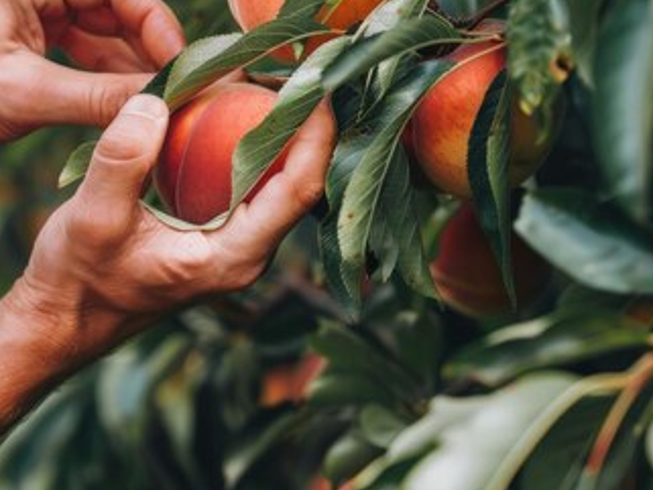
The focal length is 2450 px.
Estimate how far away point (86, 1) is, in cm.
117.9
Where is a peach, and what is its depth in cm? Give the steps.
Pixel: (460, 114)
Endpoints: (456, 196), (487, 21)
Apparent size = sqrt((487 - 456)^2 + (196 - 21)^2) = 178 px
Physical size: about 7.2 cm
Depth = focal length * physical size / apparent size = 2450 * 7.2 / 178 = 99.1 cm
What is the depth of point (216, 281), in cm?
102.4
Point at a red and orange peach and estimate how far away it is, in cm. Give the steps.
Pixel: (208, 149)
Endpoints: (175, 214), (245, 84)
Apparent size = sqrt((245 - 175)^2 + (214 - 84)^2) = 148 px
Physical size: about 6.2 cm
Depth = focal length * physical size / apparent size = 2450 * 6.2 / 148 = 102.6 cm
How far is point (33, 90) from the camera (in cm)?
114.2
